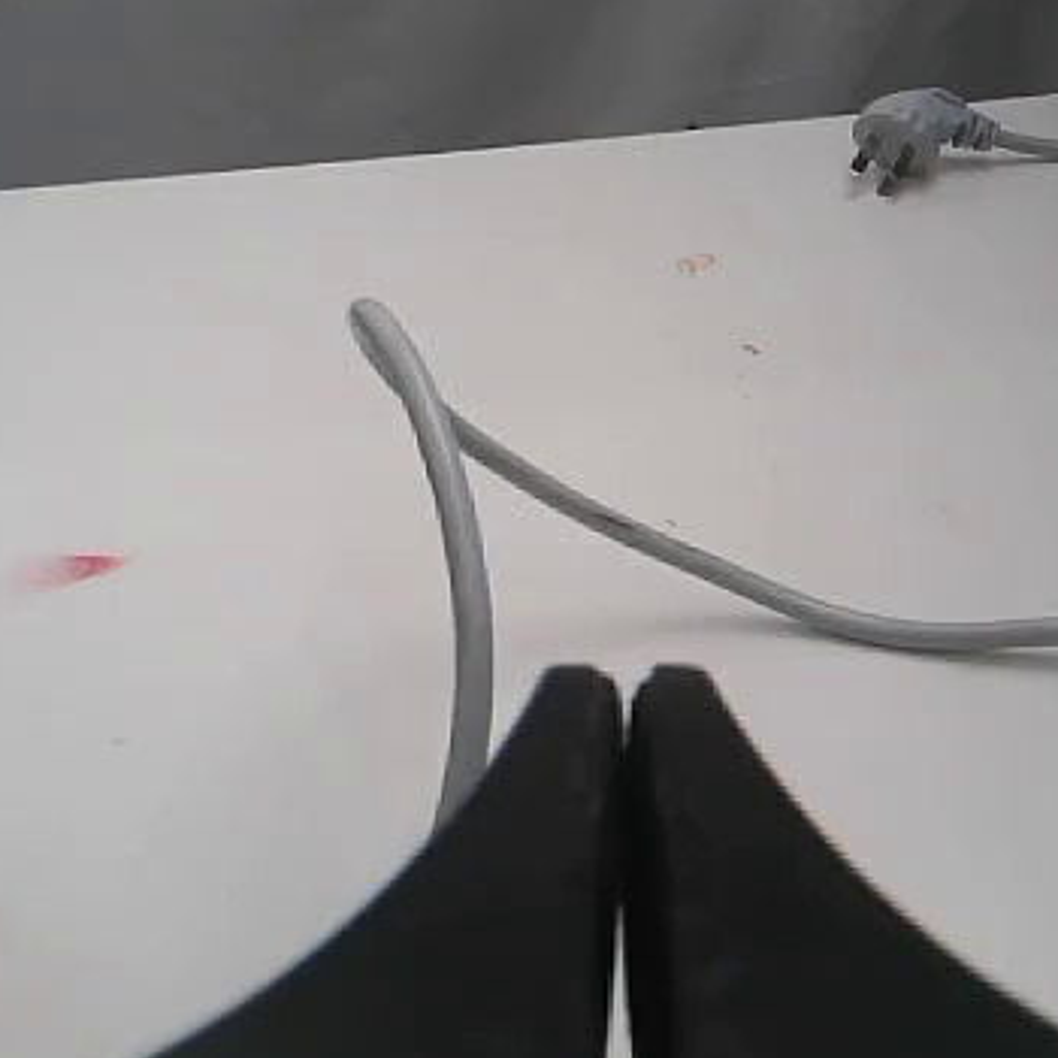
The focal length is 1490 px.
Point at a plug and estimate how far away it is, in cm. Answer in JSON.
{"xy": [908, 140], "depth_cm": 60.3}
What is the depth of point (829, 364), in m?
0.508
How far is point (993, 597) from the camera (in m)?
0.405
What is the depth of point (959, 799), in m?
0.348
